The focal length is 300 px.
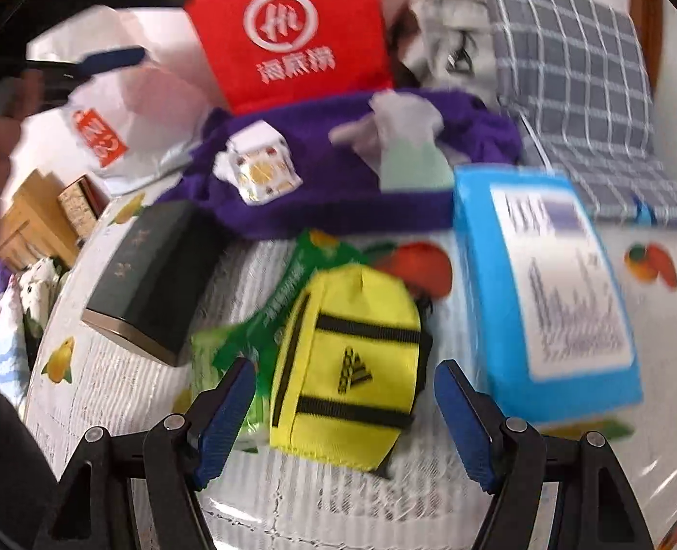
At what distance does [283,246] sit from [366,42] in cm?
26.4

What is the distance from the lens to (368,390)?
0.148 meters

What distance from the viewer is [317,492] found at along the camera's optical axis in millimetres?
135

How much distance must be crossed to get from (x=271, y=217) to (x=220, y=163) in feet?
0.484

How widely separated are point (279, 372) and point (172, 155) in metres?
0.364

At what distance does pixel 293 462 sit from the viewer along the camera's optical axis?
14.8 cm

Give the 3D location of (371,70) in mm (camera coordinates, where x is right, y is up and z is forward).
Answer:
(39, 252, 304)

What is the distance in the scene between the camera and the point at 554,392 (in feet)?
0.301

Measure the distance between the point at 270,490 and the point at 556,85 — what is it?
17.45 inches

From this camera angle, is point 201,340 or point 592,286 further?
point 201,340

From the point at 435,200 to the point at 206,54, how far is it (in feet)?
1.158

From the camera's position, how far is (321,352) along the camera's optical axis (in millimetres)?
158

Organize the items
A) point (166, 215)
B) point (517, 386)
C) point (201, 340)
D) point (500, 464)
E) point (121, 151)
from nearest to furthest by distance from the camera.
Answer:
point (500, 464) → point (517, 386) → point (201, 340) → point (166, 215) → point (121, 151)

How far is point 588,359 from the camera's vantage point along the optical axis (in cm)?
9.3

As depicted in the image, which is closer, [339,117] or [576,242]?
[576,242]

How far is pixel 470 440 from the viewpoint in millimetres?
73

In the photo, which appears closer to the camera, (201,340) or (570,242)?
(570,242)

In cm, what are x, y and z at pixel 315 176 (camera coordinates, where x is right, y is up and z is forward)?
(-2.3, 9.8, 28.7)

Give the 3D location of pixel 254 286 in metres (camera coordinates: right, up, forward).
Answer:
(-0.066, -0.009, 0.230)

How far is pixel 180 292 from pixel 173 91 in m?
0.305

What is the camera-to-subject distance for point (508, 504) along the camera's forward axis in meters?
0.042

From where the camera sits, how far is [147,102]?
280 mm

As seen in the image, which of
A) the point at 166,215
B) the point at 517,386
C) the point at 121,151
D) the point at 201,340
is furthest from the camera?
the point at 121,151
